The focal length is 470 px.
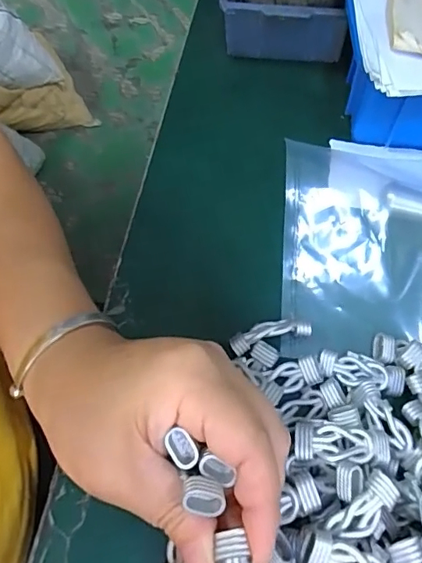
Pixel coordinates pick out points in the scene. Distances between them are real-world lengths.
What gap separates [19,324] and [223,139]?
0.581 ft

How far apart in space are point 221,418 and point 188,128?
22.1 centimetres

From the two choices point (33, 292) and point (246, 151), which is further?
point (246, 151)

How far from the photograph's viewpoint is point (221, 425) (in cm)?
18.8

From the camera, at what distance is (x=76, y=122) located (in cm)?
131.8

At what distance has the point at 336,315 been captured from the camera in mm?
279

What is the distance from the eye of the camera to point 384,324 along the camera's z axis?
27.7 centimetres

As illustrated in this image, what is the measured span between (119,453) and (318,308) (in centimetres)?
13.6

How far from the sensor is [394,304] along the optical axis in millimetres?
278

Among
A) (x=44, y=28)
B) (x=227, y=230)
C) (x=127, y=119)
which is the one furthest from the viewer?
(x=44, y=28)

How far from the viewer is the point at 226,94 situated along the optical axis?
0.34m

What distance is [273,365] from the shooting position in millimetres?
266

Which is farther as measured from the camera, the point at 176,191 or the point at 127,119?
the point at 127,119

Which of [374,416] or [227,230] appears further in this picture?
[227,230]

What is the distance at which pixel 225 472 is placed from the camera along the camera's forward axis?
7.90 inches

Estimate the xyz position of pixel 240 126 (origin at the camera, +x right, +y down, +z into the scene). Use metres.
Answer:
(0.022, -0.115, 0.331)

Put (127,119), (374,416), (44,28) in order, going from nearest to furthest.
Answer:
(374,416)
(127,119)
(44,28)

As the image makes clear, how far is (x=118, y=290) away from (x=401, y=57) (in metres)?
0.21

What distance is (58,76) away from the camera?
47.78 inches

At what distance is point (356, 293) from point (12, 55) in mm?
1171

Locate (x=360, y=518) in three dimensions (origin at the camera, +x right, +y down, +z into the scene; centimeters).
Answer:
(6.5, 9.8, 21.5)

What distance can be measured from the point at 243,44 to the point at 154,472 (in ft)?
0.94

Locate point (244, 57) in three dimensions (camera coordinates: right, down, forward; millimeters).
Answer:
(26, -178, 347)
